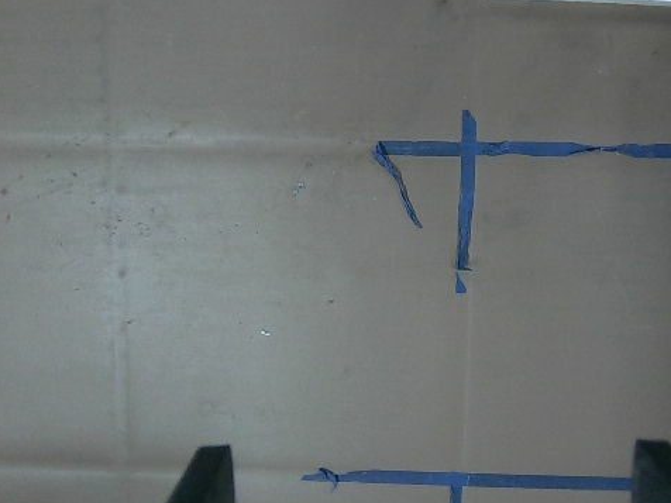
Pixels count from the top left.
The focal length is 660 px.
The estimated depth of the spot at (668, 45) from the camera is 42.0 cm.
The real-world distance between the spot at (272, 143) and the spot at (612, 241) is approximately 24.6 cm.
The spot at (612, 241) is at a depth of 44.4 cm.
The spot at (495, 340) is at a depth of 46.3 cm.
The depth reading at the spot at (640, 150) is 43.3 cm.
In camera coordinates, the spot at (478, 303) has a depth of 46.1 cm.
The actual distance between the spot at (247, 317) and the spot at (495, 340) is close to 17.8 cm.
